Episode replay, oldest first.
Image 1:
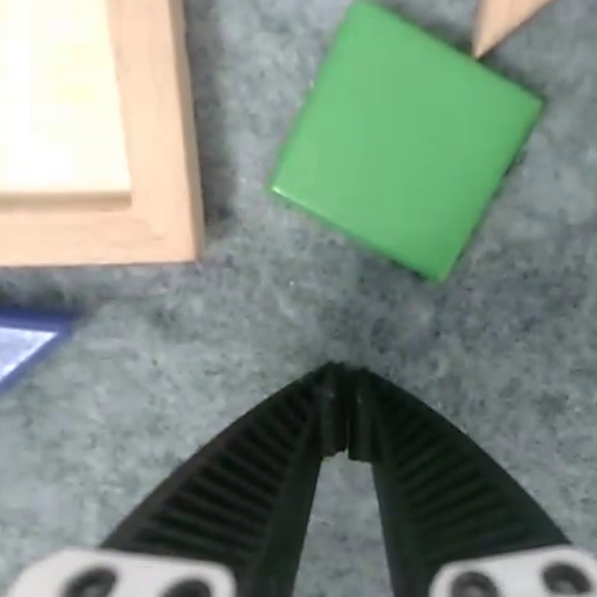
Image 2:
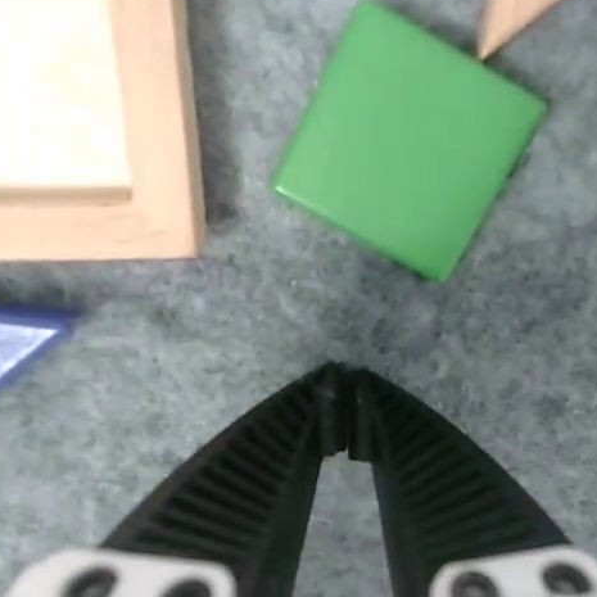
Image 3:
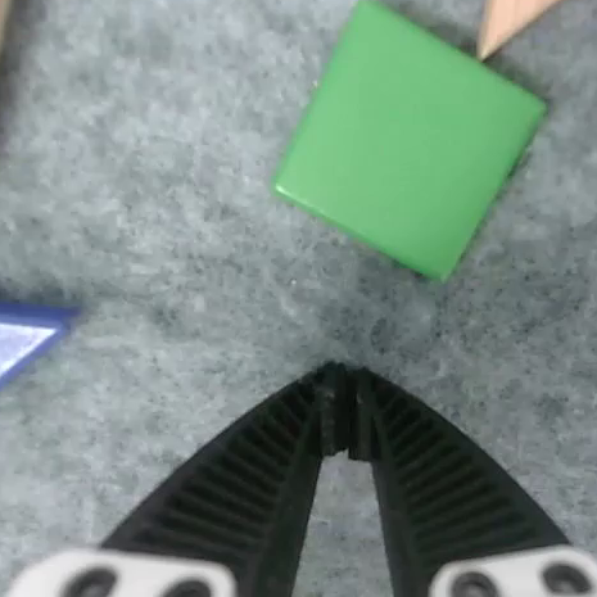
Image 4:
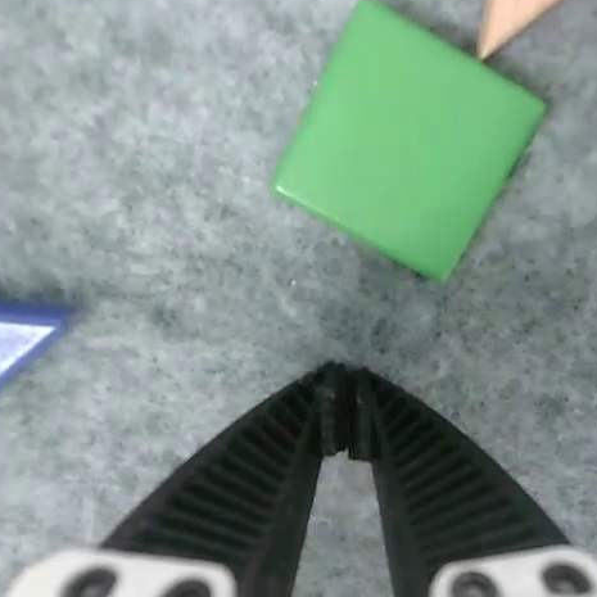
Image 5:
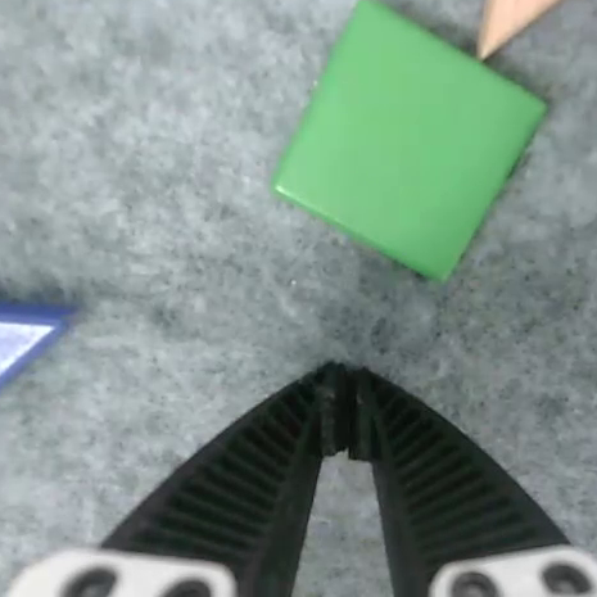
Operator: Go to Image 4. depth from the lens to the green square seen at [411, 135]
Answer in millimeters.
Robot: 96 mm.
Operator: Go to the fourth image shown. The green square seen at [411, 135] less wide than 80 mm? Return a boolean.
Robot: True
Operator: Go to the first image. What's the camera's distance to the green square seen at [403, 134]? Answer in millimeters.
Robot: 96 mm.
